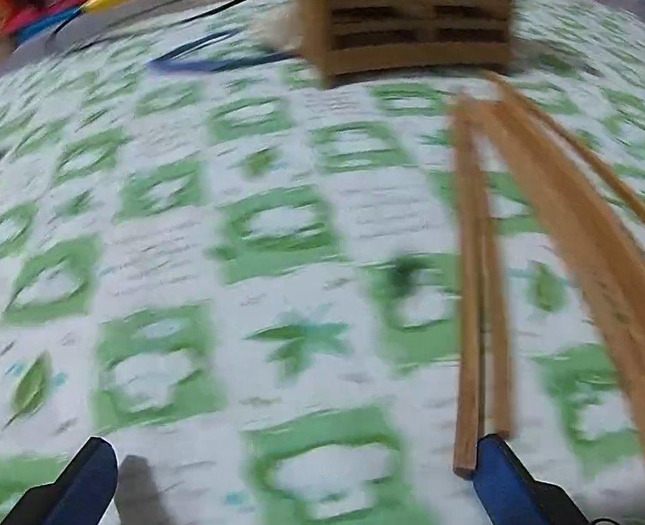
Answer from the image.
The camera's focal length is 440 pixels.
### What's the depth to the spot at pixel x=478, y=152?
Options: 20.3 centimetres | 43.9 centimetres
20.3 centimetres

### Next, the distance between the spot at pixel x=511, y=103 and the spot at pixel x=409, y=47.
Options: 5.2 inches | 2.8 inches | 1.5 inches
2.8 inches

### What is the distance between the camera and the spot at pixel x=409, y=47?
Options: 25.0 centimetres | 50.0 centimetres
25.0 centimetres

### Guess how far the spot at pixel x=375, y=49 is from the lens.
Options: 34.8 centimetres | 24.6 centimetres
24.6 centimetres

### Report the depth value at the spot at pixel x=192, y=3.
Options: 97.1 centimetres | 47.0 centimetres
47.0 centimetres

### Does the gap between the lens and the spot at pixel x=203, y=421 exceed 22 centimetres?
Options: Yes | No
No

